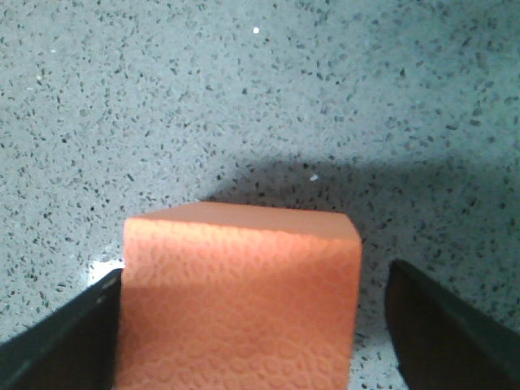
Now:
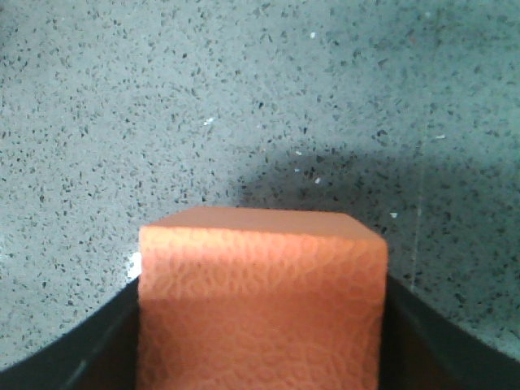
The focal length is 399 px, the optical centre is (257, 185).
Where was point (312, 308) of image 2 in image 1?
moved
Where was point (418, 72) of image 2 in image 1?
out of view
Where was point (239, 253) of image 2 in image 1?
moved
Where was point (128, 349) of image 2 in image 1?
on the gripper
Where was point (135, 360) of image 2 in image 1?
on the gripper
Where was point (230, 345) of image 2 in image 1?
moved
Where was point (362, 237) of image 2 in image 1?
moved
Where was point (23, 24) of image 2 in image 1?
out of view
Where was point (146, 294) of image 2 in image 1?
moved
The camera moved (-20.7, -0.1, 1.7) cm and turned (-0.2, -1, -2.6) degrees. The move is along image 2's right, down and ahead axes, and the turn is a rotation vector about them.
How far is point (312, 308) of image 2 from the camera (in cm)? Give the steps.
Same point in image 1: it moved, so can't triangulate
Depth: about 9.2 cm
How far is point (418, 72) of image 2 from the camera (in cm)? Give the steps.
Same point in image 1: out of view, so can't triangulate
Depth: about 16.9 cm
